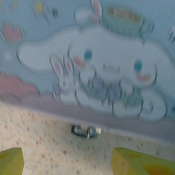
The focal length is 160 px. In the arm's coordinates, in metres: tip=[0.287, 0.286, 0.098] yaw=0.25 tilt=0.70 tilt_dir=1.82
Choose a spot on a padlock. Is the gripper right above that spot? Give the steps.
Padlock: at (87, 131)
Going straight down, the gripper lands at: (66, 146)
Offset right in the image ~ 0.022 m
Offset up in the image ~ 0.015 m
Image right, in the arm's axes = (cos(yaw), sin(yaw)) = (cos(0.25), sin(0.25)) = (0.969, 0.247)
Image up, in the arm's axes = (-sin(yaw), cos(yaw)) = (-0.247, 0.969)
Move = offset right * image right + offset up * image up = 0.022 * (0.969, 0.247) + 0.015 * (-0.247, 0.969) = (0.018, 0.020) m
New position = tip + move = (0.287, 0.286) + (0.018, 0.020) = (0.305, 0.306) m
Length of the move = sqrt(0.018**2 + 0.020**2) = 0.027 m
Lined up (within 0.02 m)? 0.027 >= 0.02, so no
